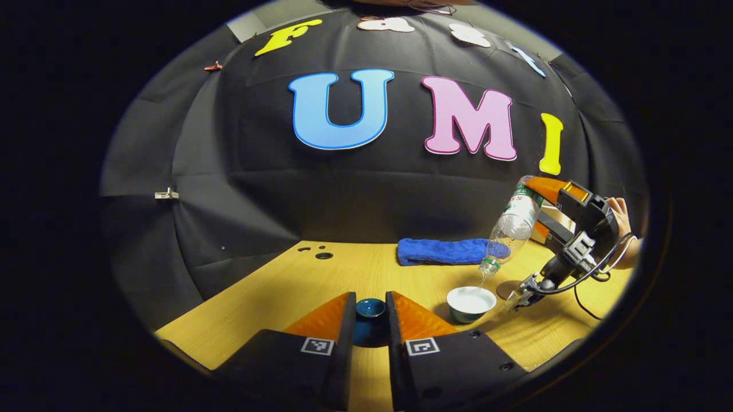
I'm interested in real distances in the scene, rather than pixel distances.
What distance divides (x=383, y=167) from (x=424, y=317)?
1.577 ft

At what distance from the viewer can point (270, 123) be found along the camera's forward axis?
46.9 cm

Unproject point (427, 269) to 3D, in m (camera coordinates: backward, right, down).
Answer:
(-0.436, 0.146, 0.174)

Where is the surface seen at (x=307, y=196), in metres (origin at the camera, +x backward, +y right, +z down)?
(-0.577, -0.203, -0.048)

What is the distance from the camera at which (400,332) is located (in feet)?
0.255

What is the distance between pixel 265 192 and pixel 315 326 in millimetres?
605

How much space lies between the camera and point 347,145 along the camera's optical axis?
0.485m

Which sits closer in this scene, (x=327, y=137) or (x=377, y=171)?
(x=327, y=137)

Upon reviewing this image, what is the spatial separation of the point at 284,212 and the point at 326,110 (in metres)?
0.408

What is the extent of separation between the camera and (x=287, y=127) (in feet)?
1.557

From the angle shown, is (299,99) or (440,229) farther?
(440,229)

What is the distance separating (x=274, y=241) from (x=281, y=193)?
0.784ft

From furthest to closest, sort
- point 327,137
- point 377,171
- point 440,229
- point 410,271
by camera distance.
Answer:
1. point 440,229
2. point 377,171
3. point 327,137
4. point 410,271

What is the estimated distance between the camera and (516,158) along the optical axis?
0.471 m

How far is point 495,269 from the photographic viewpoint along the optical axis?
0.217m

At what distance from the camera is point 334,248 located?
616 mm

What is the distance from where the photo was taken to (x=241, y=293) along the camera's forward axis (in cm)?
27.6
